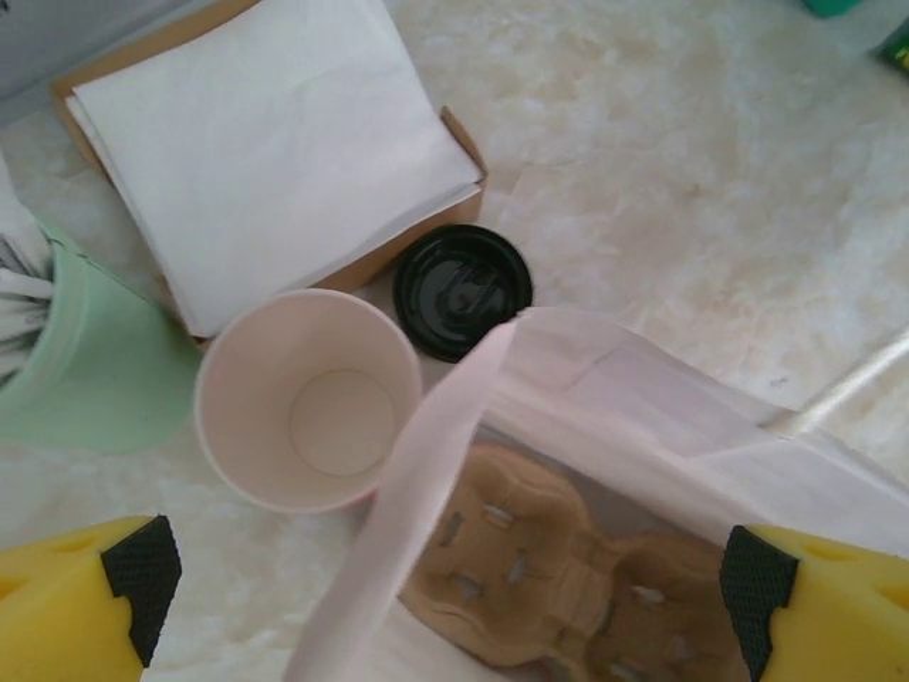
(1) If the lidless paper cup at pixel x=308, y=401 and the loose black lid at pixel x=462, y=289 got mixed up and traded places, where would the lidless paper cup at pixel x=308, y=401 sit relative to the loose black lid at pixel x=462, y=289 afterward, left or right?
Solution: right
(2) If the two objects switched spots, which would shift left in the camera's view, the brown cup carrier at pixel x=568, y=569 or the lidless paper cup at pixel x=308, y=401?
Solution: the brown cup carrier
